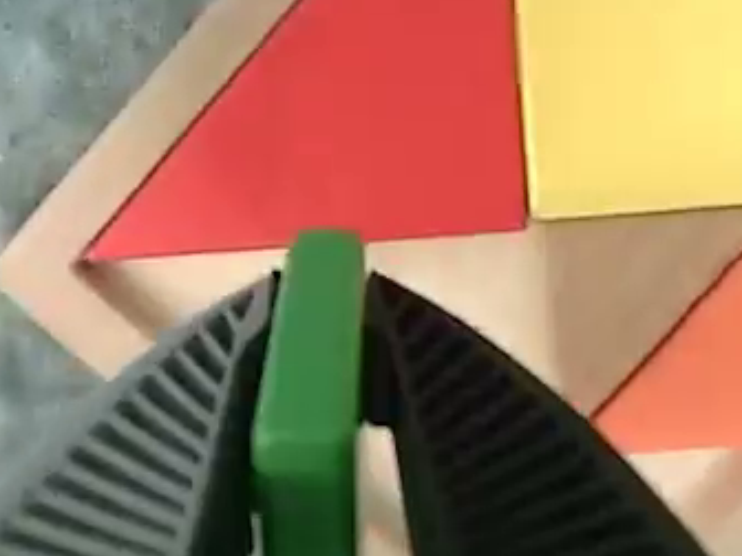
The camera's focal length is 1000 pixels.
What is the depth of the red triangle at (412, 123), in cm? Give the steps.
True span: about 4.6 cm
Edge pixels: (285, 16), (524, 219)
Span in pixels = sqrt((524 - 285)^2 + (219 - 16)^2) = 314 px
Distance = focal length * true span / span in pixels = 1000 * 4.6 / 314 = 14.6 cm
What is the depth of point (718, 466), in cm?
15.3
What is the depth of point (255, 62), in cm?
14.6
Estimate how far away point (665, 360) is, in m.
0.147
